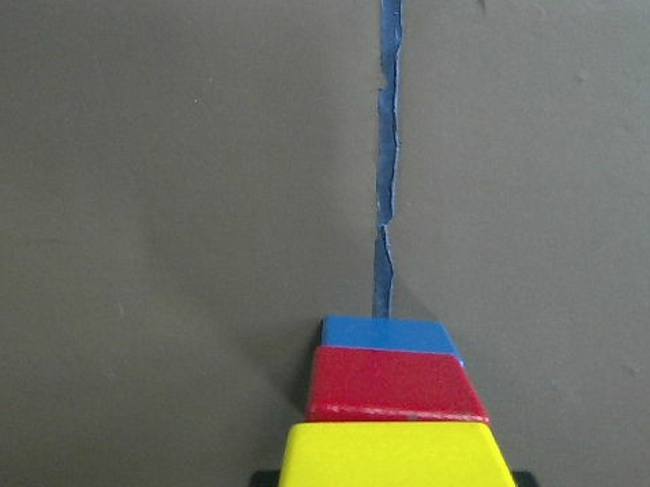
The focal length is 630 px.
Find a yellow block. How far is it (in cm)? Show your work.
Location: (419, 453)
Opposite edges: (285, 454), (500, 454)
Span in pixels = 500 − 285 = 215 px
Physical span ≈ 5.3 cm
Depth = focal length × physical span ÷ span in pixels = 630 × 5.3 ÷ 215 = 15.5 cm
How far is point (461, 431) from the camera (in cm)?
16.5
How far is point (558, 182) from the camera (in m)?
0.269
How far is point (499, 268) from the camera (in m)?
0.270
